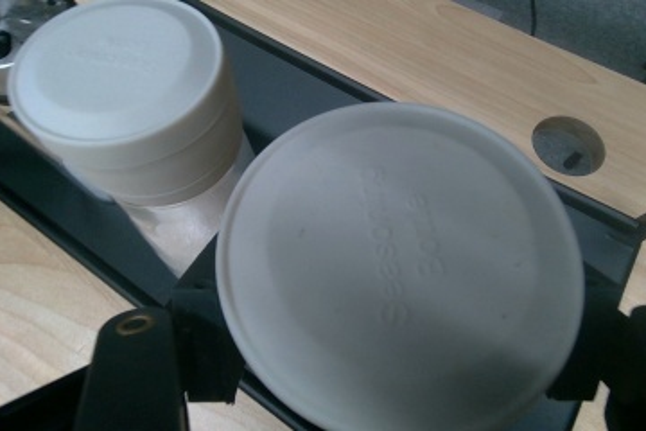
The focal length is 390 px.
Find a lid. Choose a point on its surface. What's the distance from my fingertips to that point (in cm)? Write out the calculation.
Where the fingertips would meet: pixel (367, 238), depth ≈ 11.2 cm
Lid: pixel (399, 266), depth ≈ 7.1 cm
Forward = object depth - fingertip depth = 7.1 - 11.2 = -4.1 cm
Right of the fingertips ≈ 0.2 cm
Down from the fingertips ≈ 0.3 cm
Straight-line distance = √(forward² + right² + down²) = √((-4.1)² + 0.2² + 0.3²) = 4.1 cm
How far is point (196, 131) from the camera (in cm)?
10.8
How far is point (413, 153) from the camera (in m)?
0.08
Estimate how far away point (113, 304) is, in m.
0.24
